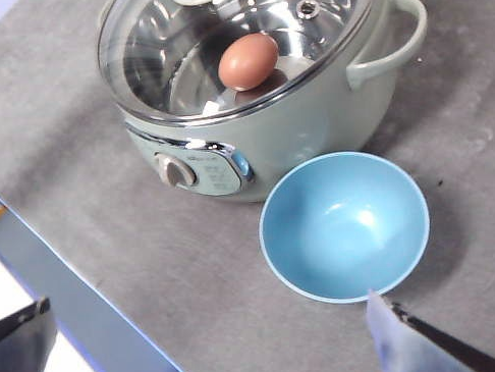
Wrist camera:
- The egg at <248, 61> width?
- It measures about 0.058 m.
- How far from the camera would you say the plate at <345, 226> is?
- Roughly 0.388 m.
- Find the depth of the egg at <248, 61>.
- About 0.404 m from the camera.
